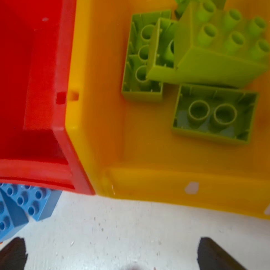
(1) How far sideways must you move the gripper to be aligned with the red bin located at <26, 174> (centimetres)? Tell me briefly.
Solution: Maybe 7.6 centimeters left.
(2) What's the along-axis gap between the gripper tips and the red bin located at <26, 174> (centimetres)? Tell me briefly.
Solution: Approximately 7.0 centimeters.
